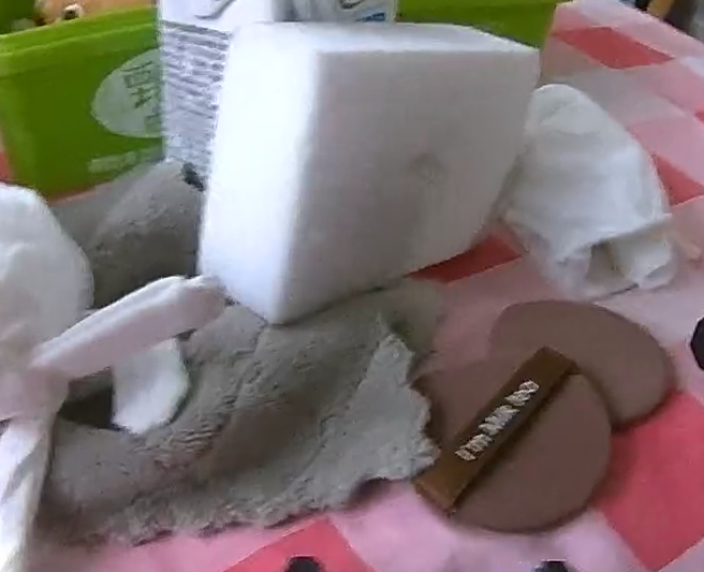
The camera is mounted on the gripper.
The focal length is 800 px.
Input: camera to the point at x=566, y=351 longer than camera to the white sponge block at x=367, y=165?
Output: Yep.
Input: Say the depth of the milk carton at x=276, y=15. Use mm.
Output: Approximately 188 mm.
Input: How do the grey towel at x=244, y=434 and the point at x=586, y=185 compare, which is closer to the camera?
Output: The grey towel at x=244, y=434.
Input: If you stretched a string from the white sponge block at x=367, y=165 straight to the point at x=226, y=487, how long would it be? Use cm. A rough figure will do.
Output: Approximately 8 cm.
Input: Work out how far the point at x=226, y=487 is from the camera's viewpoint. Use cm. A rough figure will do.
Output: Approximately 18 cm.
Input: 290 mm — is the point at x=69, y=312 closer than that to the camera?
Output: Yep.
